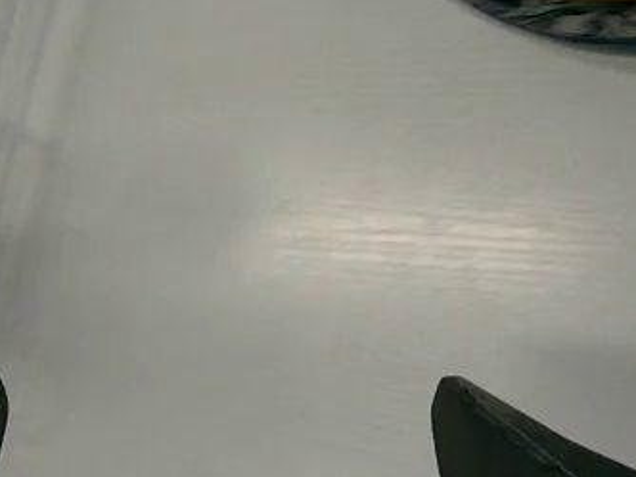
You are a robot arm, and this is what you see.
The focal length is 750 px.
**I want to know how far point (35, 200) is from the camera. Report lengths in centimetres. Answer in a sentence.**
Point (35, 200) appears at a camera distance of 46.4 centimetres.

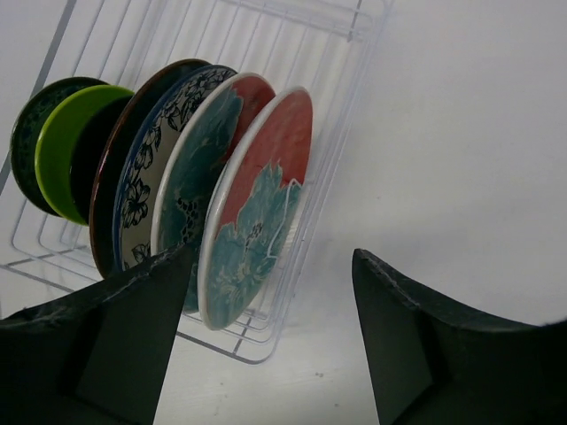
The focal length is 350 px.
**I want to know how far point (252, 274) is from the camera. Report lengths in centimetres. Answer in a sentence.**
Point (252, 274) appears at a camera distance of 34.6 centimetres.

